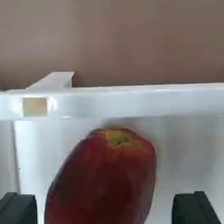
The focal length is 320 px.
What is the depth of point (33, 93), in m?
0.13
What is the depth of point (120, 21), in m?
0.23
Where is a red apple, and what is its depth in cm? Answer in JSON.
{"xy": [100, 194], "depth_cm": 18.5}
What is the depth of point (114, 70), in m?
0.24
